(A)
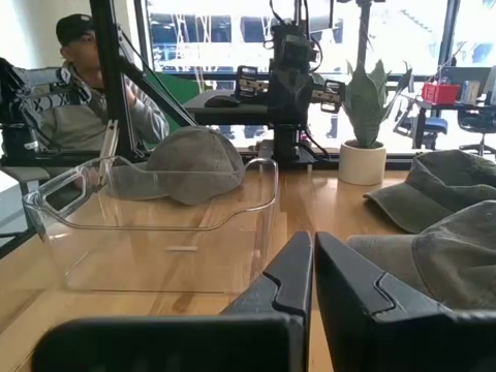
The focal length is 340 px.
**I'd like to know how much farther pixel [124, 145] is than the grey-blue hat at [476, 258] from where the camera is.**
roughly 48.2 centimeters

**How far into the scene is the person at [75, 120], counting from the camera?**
roughly 150.8 centimeters

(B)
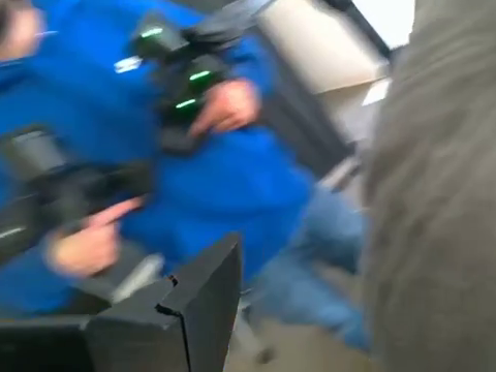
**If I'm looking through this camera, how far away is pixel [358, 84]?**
roughly 339.3 centimeters

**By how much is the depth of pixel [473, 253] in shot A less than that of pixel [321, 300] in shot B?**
83.6 centimeters

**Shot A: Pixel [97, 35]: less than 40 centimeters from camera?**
no

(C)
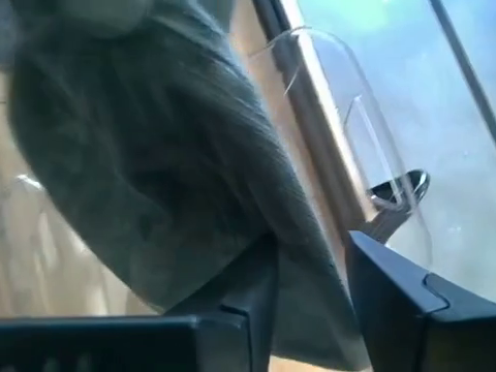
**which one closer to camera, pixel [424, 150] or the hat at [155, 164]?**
the hat at [155, 164]

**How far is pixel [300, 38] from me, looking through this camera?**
roughly 31.8 centimeters

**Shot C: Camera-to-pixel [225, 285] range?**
roughly 6.9 centimeters

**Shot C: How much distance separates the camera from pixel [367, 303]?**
roughly 8.3 centimeters

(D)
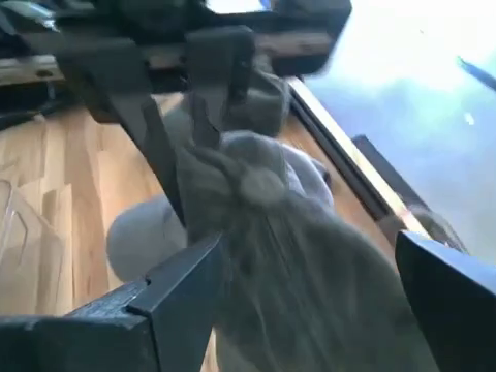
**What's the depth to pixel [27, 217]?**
roughly 53.0 centimeters

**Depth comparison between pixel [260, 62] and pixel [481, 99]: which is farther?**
pixel [481, 99]

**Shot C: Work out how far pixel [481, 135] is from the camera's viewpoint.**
roughly 146.7 centimeters

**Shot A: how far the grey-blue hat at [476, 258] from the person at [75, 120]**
roughly 157.7 centimeters

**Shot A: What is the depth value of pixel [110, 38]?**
roughly 71.3 centimeters

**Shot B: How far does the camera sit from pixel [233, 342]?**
roughly 195.7 centimeters

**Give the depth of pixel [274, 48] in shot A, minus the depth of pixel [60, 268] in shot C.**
35.9 centimeters

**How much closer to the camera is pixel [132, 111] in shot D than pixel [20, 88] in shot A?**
61.9 centimeters

